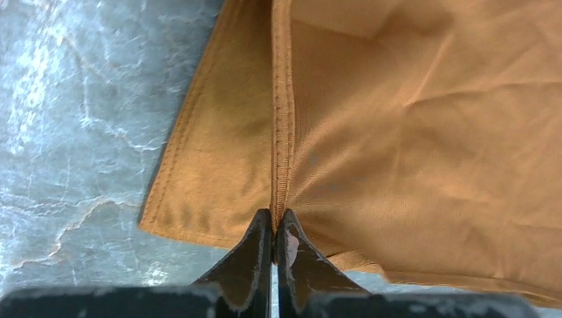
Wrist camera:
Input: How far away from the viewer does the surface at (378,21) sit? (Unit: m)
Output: Maybe 0.191 metres.
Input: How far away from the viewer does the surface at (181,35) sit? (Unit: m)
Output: Maybe 0.162 metres.
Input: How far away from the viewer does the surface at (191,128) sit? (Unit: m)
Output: Maybe 0.182 metres.
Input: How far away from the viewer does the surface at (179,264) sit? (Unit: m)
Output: Maybe 0.215 metres.
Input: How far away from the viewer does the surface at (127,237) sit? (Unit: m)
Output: Maybe 0.197 metres.
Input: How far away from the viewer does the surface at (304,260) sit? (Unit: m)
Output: Maybe 0.092 metres.
